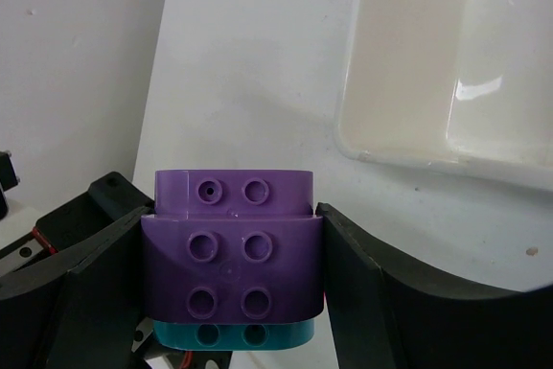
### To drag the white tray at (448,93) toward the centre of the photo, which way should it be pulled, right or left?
left

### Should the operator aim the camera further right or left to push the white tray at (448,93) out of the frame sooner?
left

